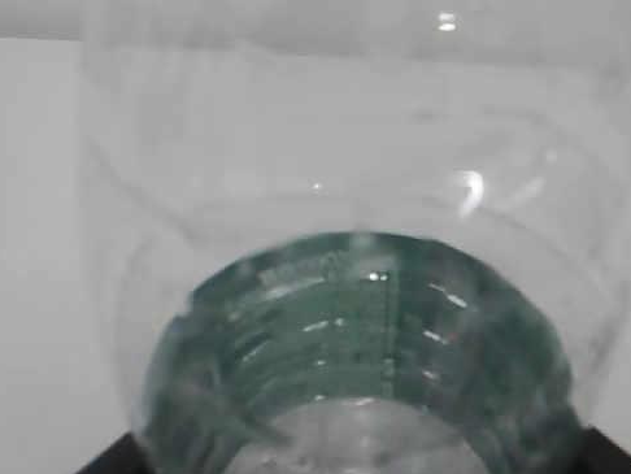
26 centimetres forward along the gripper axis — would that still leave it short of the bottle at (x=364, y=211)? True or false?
False.
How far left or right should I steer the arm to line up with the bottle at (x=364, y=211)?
0.6 centimetres right.
